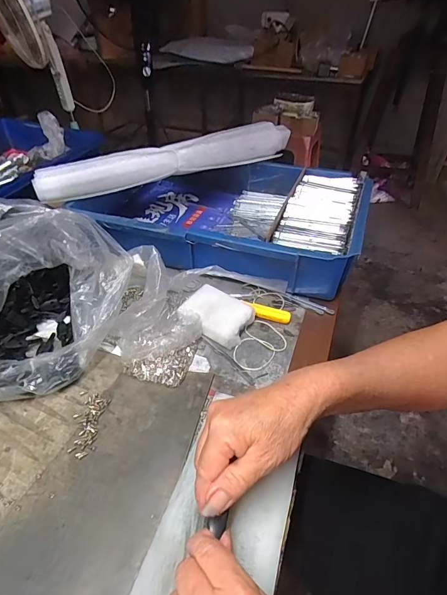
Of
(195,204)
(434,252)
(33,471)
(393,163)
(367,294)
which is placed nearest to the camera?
(33,471)

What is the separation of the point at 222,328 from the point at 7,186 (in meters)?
0.474

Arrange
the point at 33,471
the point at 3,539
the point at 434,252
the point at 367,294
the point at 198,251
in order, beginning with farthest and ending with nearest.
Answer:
the point at 434,252 → the point at 367,294 → the point at 198,251 → the point at 33,471 → the point at 3,539

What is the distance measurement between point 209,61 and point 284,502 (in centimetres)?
181.7

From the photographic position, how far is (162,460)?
32.0 cm

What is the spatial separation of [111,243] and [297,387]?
0.888ft

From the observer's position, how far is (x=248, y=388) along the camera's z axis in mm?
384

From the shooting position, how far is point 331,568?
1.176 feet

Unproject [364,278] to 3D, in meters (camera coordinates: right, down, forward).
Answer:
(0.589, -0.078, 1.528)

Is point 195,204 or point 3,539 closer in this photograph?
point 3,539

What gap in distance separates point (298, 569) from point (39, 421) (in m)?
0.304

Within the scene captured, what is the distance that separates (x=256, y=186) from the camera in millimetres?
680

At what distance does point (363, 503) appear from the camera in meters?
0.389

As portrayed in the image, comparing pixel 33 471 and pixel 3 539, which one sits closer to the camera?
pixel 3 539

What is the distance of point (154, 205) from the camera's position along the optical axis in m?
0.684

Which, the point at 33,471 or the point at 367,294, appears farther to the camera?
the point at 367,294

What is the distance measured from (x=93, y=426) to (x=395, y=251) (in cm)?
163.4

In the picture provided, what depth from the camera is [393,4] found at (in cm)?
130.8

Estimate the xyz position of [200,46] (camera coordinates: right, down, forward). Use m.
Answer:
(-0.100, -1.077, 1.606)

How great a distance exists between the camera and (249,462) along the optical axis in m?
0.249

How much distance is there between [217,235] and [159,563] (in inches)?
13.81

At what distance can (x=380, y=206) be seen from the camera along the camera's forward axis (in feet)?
6.295

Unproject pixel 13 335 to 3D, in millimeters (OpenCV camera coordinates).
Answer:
(-249, 45, 424)
